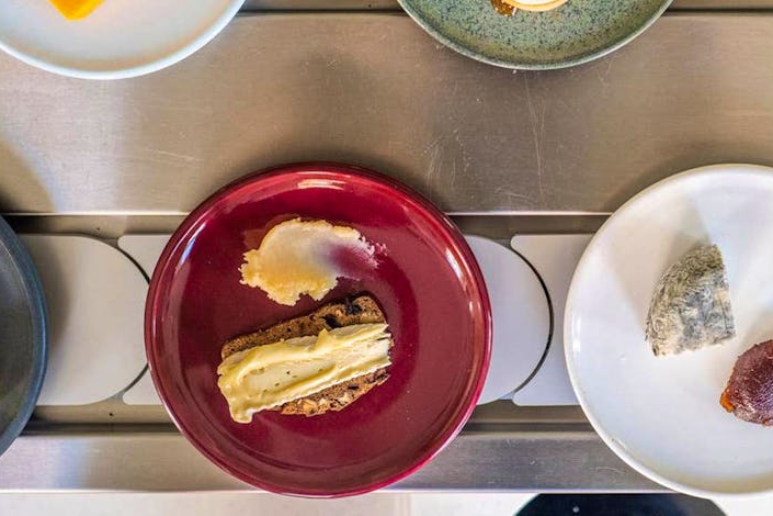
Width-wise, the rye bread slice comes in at five centimetres.
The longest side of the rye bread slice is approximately eight centimetres.
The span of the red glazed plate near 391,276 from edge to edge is sixteen centimetres.
